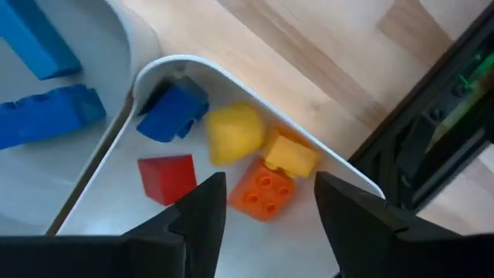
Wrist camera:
Q1. Suppose the red block located at [167, 172] stays put and the blue brick located at [32, 35] gets nudged toward it. Seen from the camera, does the blue brick located at [32, 35] slide right or left?
A1. right

Q2. Reading the photo right to left like a line of Arabic text, do you come to the blue brick located at [32, 35] before or after the photo's centre?
A2. after

Q3. Suppose the wrist-camera picture is spun 180 degrees. Of the blue brick located at [32, 35] or the small yellow plastic block located at [235, 127], which ends up closer to the image's top?
A3. the small yellow plastic block

Q4. In image coordinates where y increases downward, which object has the smaller y value: the orange block located at [261, 194] or the blue brick located at [32, 35]?
A4. the blue brick

